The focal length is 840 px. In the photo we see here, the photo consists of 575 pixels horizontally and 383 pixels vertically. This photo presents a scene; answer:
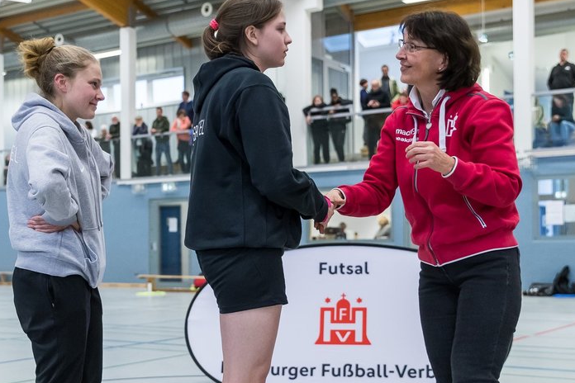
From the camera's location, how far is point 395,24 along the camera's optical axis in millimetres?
23369

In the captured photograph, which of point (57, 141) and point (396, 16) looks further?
point (396, 16)

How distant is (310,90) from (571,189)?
656 centimetres

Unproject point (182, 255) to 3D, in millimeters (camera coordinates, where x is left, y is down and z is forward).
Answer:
(2831, 1732, 22551)

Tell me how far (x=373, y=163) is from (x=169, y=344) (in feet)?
19.0

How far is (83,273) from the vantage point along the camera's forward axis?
2.93 meters

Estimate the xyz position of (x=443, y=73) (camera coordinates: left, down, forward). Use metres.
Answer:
(-0.53, -0.40, 2.94)

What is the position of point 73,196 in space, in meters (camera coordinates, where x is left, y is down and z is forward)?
(0.75, 0.02, 2.92)

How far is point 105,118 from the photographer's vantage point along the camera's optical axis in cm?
2672

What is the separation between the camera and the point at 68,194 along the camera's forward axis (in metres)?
2.84

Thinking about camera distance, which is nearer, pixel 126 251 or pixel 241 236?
pixel 241 236

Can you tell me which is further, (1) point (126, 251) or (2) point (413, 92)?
(1) point (126, 251)

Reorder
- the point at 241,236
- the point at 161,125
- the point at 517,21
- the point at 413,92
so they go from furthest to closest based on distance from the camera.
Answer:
1. the point at 161,125
2. the point at 517,21
3. the point at 413,92
4. the point at 241,236

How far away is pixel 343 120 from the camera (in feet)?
64.6

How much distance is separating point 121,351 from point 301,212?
5807 mm

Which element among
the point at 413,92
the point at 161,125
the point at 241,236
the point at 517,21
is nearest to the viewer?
the point at 241,236

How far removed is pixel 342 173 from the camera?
1991 cm

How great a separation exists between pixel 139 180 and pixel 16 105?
7.86 meters

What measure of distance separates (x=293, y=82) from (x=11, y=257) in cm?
1054

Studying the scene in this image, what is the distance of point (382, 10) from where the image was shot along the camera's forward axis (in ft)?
77.4

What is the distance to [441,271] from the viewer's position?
290 centimetres

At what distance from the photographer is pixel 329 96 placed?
73.0ft

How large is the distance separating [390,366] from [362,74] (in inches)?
788
